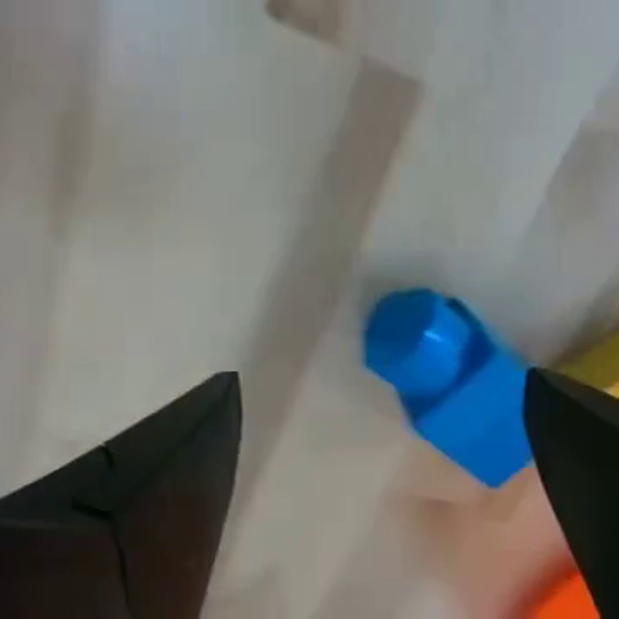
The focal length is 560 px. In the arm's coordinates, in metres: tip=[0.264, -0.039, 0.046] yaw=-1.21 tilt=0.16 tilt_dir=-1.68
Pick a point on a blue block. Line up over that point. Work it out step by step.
Blue block: pixel (435, 353)
Spot straight below the gripper: (349, 285)
Gap right in the picture ≈ 0.018 m
Gap up in the picture ≈ -0.009 m
Picture right, in the arm's axes = (cos(yaw), sin(yaw)) = (cos(-1.21), sin(-1.21)) = (0.353, -0.936)
Picture up, in the arm's axes = (-sin(yaw), cos(yaw)) = (0.936, 0.353)
Move = gap right * picture right + gap up * picture up = 0.018 * (0.353, -0.936) + (-0.009) * (0.936, 0.353) = (-0.002, -0.020) m
Target = tip + move = (0.264, -0.039) + (-0.002, -0.020) = (0.262, -0.059) m
Distance to move = sqrt((-0.002)^2 + (-0.020)^2) = 0.02010 m
Lined up already (within 0.02 m)? 0.02010 >= 0.02, so no
